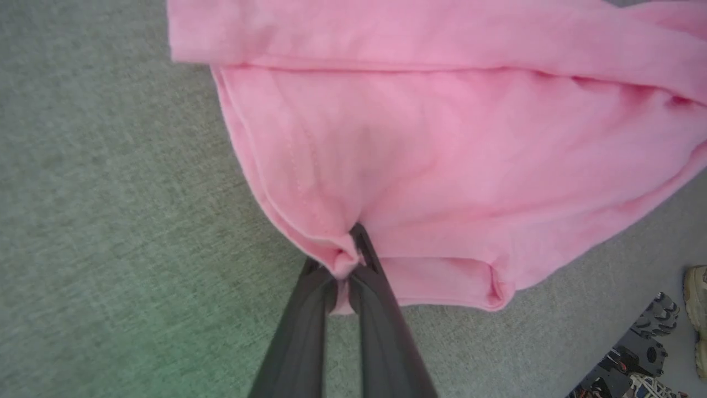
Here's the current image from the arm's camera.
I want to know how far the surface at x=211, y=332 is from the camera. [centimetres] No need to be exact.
It's roughly 9cm from the lens.
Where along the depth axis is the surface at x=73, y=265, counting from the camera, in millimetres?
Estimated at 90mm.
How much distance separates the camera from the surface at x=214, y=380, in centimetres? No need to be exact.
Roughly 9cm from the viewpoint.
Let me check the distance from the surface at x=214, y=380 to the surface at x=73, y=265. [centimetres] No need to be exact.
Best guess: 6cm.
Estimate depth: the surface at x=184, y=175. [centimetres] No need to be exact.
Its depth is about 10cm.
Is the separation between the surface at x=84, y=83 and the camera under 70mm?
No.
